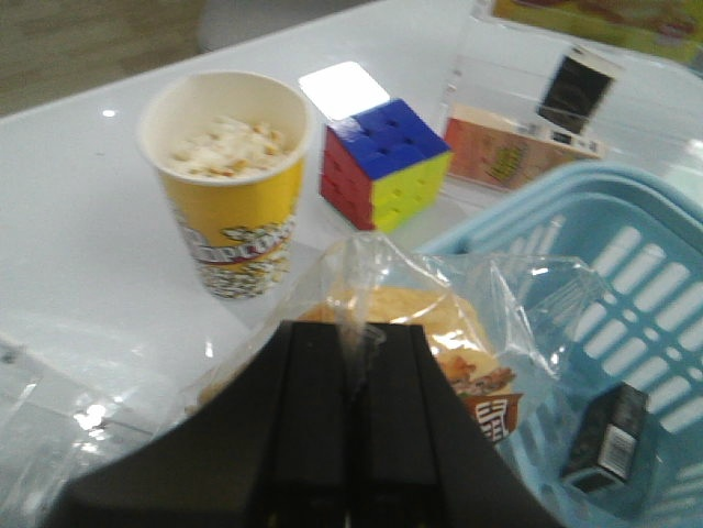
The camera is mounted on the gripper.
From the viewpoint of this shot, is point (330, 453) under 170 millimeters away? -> yep
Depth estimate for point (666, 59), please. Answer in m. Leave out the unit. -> 0.521
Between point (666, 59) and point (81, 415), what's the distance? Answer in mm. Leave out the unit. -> 608
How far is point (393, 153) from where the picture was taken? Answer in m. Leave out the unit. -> 0.494
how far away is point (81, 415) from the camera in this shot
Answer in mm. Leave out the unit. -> 429
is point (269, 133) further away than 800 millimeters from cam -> nope
